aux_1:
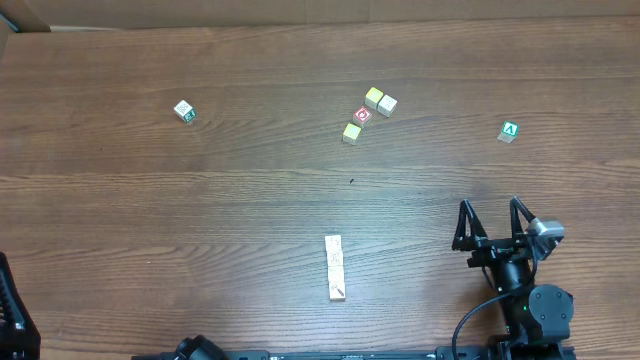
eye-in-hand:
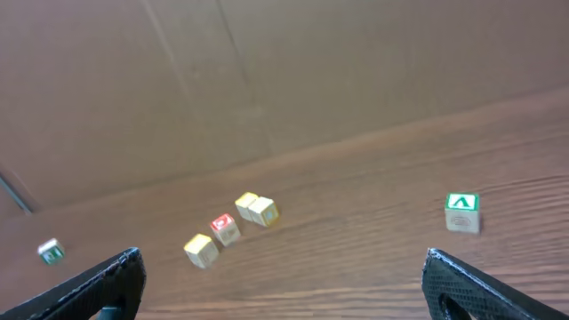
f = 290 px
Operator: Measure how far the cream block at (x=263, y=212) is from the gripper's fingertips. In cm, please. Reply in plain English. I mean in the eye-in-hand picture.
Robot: Distance from the claw tips to the cream block at (x=263, y=212) is estimated at 33.4 cm.
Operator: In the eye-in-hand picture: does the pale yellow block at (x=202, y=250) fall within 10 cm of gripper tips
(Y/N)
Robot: N
